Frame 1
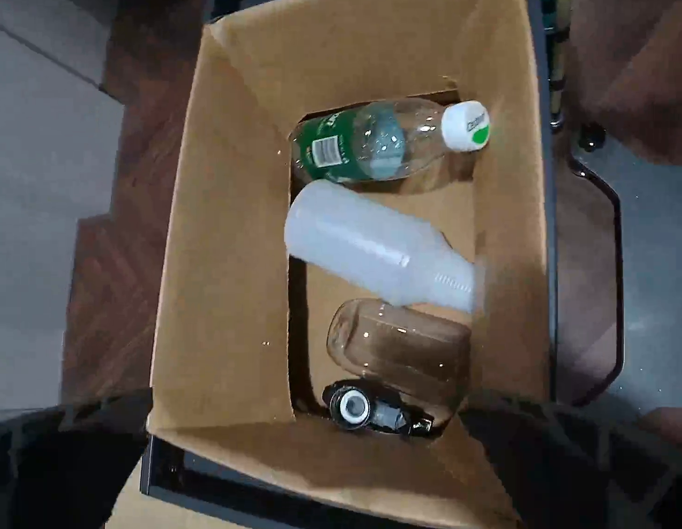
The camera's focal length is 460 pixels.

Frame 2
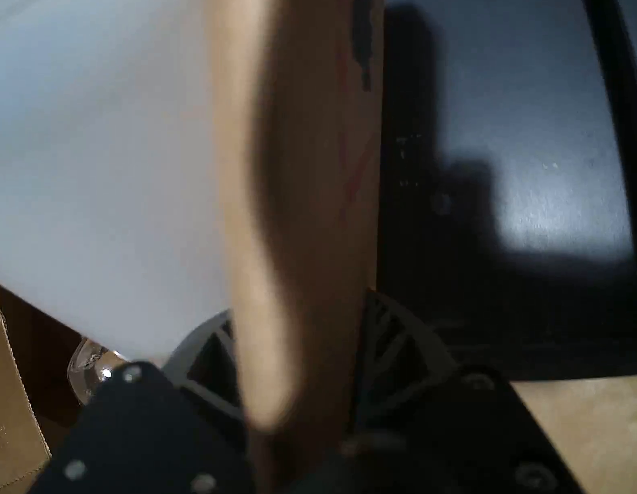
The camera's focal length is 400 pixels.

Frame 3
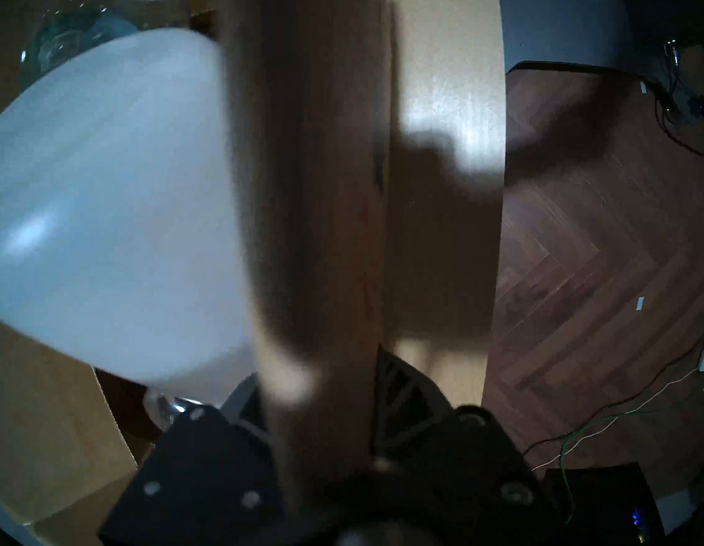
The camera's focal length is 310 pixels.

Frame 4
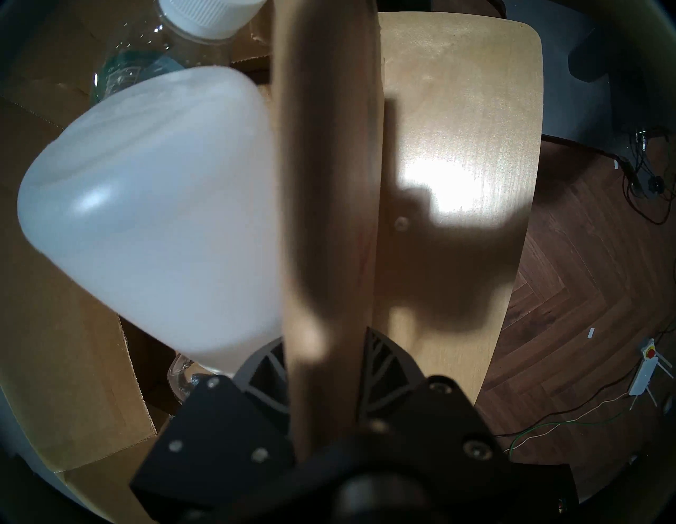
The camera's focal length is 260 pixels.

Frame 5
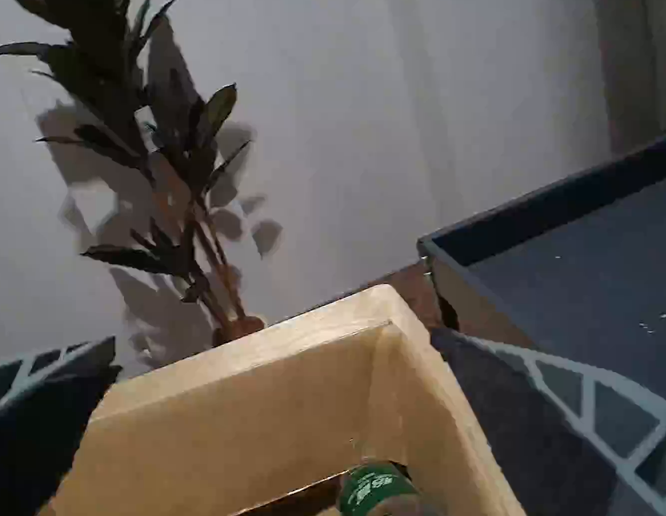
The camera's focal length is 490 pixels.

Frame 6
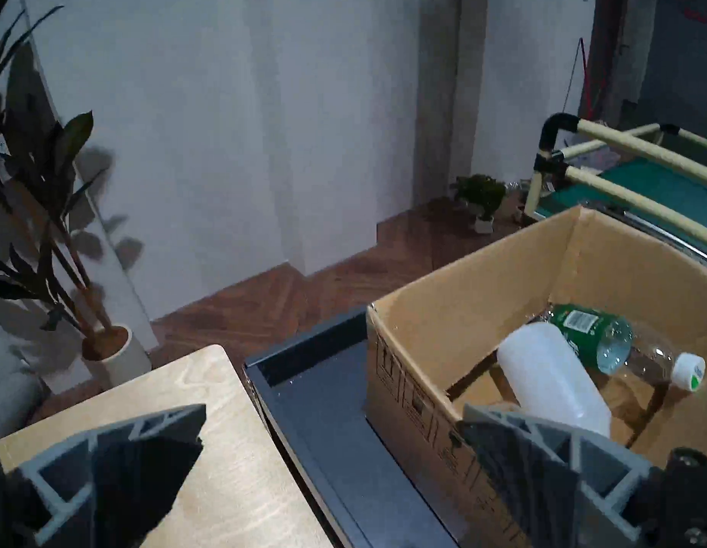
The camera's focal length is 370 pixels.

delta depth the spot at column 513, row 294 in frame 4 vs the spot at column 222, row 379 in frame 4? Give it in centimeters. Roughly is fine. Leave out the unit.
86
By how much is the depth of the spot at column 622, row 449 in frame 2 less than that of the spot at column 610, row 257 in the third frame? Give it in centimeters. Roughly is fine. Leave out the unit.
55
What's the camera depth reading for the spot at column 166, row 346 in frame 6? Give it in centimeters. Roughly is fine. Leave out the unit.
178
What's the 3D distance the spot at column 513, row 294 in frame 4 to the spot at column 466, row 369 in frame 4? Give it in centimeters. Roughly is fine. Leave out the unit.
86
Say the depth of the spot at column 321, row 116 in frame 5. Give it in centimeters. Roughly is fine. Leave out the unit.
198
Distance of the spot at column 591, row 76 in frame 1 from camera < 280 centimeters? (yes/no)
yes
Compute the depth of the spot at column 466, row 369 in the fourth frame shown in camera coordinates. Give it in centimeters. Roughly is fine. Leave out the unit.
26
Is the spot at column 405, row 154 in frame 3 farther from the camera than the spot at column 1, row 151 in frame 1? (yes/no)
no
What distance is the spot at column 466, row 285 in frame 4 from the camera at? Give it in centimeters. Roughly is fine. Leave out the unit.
25
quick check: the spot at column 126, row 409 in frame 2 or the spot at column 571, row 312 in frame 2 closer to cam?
spot at column 126, row 409 in frame 2
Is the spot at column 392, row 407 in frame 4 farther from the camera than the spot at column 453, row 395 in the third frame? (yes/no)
no
